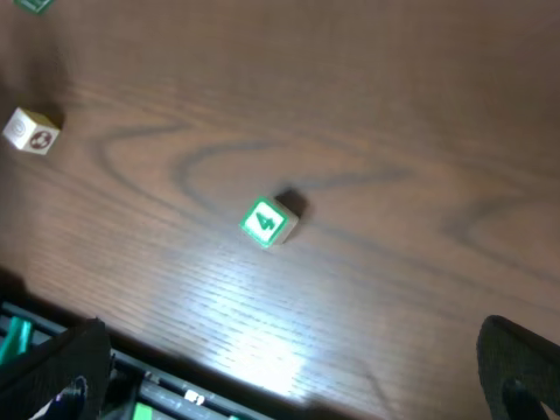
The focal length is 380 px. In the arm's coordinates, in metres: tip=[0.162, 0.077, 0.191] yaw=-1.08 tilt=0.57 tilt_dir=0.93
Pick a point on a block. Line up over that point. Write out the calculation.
Block: at (30, 132)
Spot straight below the gripper: (360, 274)
Error right in the picture ≈ -0.302 m
Error up in the picture ≈ 0.126 m
Picture right, in the arm's axes = (cos(yaw), sin(yaw)) = (cos(-1.08), sin(-1.08)) = (0.471, -0.882)
Picture up, in the arm's axes = (-sin(yaw), cos(yaw)) = (0.882, 0.471)
Move = error right × picture right + error up × picture up = -0.302 × (0.471, -0.882) + 0.126 × (0.882, 0.471) = (-0.031, 0.326) m
Target = tip + move = (0.162, 0.077) + (-0.031, 0.326) = (0.131, 0.403) m
Distance to move = √((-0.031)² + 0.326²) = 0.327 m
Lined up to begin with (within 0.02 m)? 0.327 ≥ 0.02, so no
